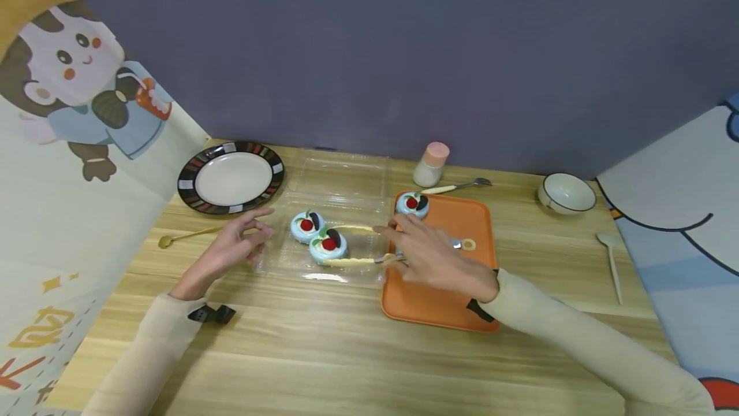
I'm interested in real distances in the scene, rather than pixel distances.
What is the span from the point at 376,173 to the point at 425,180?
114mm

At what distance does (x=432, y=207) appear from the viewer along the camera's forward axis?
59.6 centimetres

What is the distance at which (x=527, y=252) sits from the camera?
569 millimetres

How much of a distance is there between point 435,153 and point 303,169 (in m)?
0.300

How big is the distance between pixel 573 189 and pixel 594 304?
11.24 inches

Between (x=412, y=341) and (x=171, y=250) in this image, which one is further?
(x=171, y=250)

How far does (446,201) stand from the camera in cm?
60.9

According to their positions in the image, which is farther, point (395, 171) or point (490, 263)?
point (395, 171)

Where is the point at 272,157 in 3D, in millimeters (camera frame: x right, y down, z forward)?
(-220, -132, 635)

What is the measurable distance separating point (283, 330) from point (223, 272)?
0.152 meters

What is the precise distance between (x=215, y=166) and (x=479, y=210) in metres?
0.592

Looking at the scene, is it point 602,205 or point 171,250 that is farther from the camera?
point 602,205

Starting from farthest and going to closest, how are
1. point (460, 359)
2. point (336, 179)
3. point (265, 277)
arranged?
point (336, 179)
point (265, 277)
point (460, 359)

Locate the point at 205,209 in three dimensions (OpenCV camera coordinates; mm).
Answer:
(-333, 2, 558)

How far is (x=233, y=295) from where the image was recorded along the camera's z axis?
0.485m

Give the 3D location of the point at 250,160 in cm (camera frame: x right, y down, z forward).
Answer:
(-26.4, -12.1, 61.0)

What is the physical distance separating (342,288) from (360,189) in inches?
9.80

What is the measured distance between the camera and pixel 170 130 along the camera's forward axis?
0.568m

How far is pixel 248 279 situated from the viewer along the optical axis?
19.75 inches

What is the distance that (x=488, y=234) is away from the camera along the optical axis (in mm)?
571

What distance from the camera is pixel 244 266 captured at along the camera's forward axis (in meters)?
0.517

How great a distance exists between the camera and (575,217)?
2.065 feet

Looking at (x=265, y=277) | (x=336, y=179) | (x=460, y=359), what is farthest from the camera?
(x=336, y=179)
